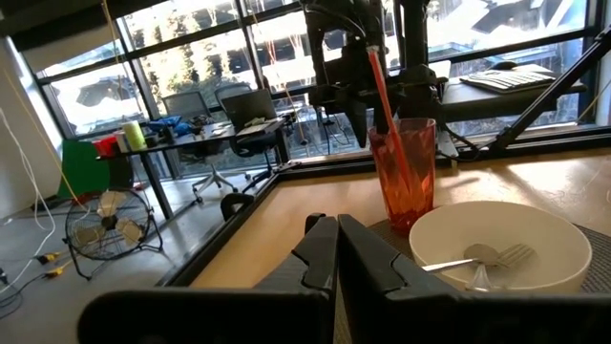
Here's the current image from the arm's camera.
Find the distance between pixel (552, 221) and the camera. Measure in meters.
Pixel (552, 221) sits about 0.33 m away.
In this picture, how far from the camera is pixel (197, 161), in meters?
It's about 3.91 m away.
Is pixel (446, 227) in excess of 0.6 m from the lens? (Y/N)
N
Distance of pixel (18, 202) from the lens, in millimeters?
4328 mm from the camera.
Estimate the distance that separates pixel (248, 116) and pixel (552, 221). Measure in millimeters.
roughly 2769 mm
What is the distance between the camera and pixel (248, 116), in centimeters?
That's 290 cm.
